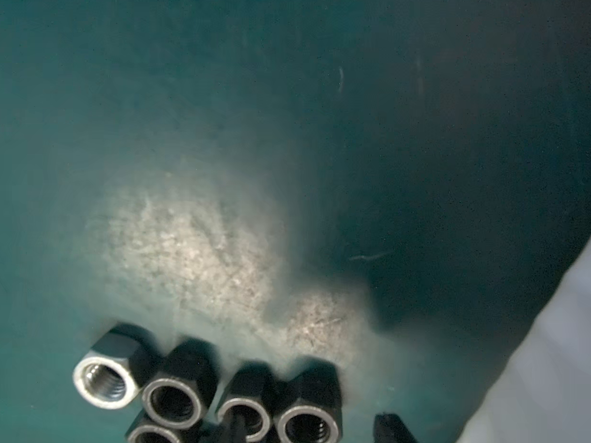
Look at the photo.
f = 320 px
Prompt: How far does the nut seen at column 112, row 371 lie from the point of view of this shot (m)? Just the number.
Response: 0.125

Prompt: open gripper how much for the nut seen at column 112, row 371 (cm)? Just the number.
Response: 2.9

